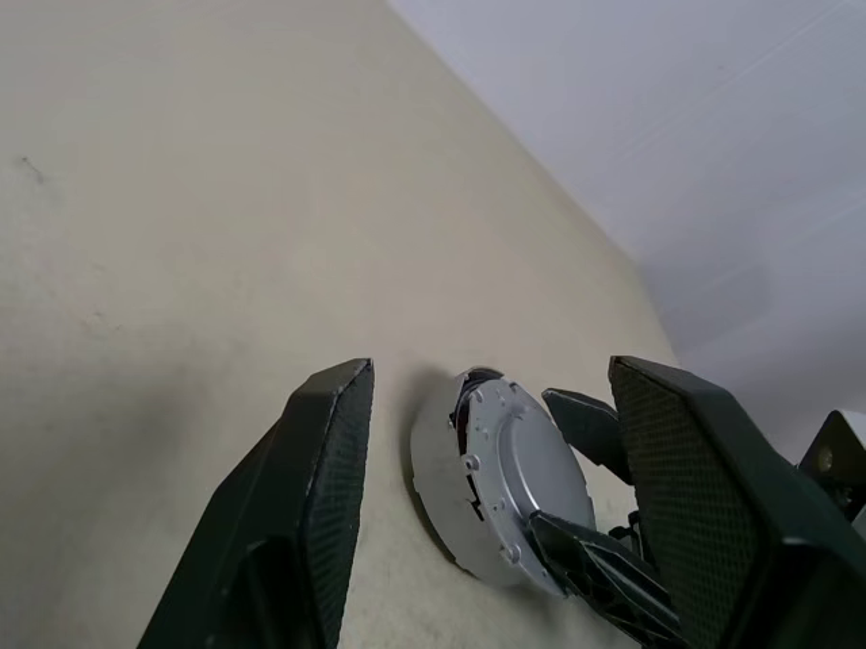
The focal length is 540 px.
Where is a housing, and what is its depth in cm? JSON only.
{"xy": [440, 473], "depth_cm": 18.9}
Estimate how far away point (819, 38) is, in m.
0.595
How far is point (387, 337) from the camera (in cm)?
23.2
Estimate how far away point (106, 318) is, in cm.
14.0
